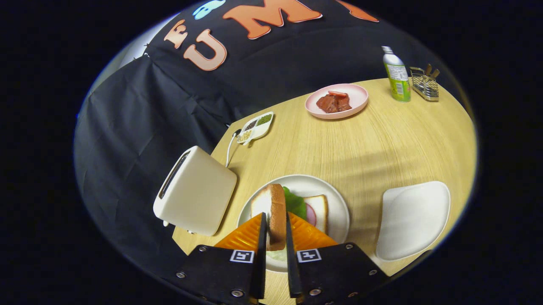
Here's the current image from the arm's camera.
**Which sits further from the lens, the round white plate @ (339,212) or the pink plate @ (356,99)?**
the pink plate

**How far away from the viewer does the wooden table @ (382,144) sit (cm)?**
~21.5 centimetres

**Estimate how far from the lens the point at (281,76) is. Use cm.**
~56.5 centimetres

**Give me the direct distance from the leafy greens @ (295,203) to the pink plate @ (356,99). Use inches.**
~14.7 inches

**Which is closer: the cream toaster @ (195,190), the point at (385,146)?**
the point at (385,146)

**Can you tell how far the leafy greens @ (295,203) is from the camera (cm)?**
~19.6 centimetres

